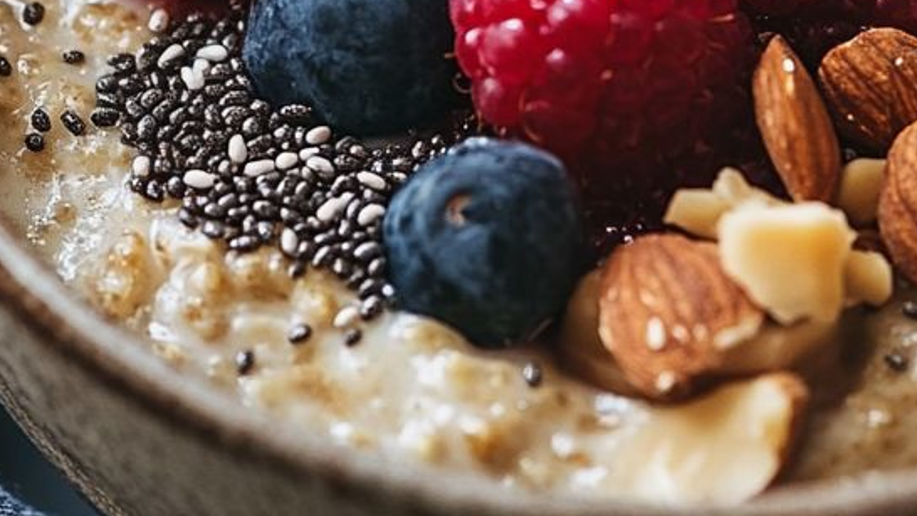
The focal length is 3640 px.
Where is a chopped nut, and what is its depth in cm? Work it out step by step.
Position in the image: (716, 444)
Opposite edges: (613, 484), (808, 400)
Span in the image = √((808 - 613)² + (484 - 400)²) = 212 px
Physical span ≈ 1.4 cm
Depth = focal length × physical span / span in the image = 3640 × 1.4 / 212 = 24.0 cm
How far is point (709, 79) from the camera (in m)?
0.253
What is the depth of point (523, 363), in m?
0.248
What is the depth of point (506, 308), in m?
0.244
